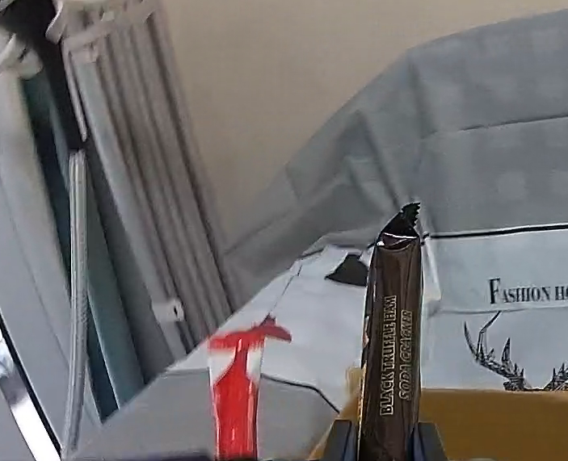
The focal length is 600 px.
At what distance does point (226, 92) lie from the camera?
43.61 inches

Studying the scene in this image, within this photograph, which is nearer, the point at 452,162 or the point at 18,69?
the point at 452,162

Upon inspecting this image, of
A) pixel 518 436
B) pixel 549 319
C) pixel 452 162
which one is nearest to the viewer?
pixel 518 436

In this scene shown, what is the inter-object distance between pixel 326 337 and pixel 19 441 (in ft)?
2.46

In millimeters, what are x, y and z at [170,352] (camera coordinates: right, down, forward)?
(-191, 196, 970)

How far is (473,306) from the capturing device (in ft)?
2.24

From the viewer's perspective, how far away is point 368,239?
0.78m

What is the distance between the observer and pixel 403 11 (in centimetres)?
87.5

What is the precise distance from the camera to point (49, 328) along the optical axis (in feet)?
3.83

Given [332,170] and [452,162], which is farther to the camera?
[332,170]

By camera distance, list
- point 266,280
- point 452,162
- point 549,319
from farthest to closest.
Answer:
point 266,280
point 452,162
point 549,319

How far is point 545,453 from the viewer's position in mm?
449

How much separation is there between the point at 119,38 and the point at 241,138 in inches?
11.68

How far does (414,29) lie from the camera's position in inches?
34.40

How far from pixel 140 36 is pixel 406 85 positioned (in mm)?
555

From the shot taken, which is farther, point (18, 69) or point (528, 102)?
point (18, 69)

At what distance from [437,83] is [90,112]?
0.49 meters

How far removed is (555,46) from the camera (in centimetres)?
63.4

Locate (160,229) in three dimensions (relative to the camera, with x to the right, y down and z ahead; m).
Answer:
(-0.220, -0.004, 1.060)

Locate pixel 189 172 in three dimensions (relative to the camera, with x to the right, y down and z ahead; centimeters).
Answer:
(-18.3, -11.3, 115.2)

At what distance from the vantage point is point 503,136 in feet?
2.20

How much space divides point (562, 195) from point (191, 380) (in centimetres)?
44.9

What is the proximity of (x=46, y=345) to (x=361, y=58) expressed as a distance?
2.700 ft
